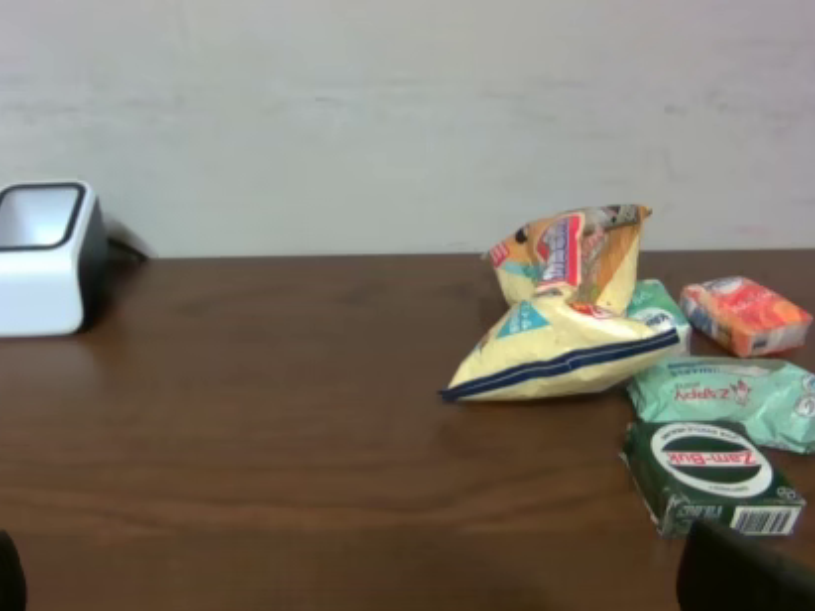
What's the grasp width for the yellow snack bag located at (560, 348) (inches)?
2.4 in
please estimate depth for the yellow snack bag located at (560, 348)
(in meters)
0.369 m
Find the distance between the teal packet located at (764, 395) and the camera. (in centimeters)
36.9 cm
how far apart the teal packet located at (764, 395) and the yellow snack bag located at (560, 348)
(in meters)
0.122 m
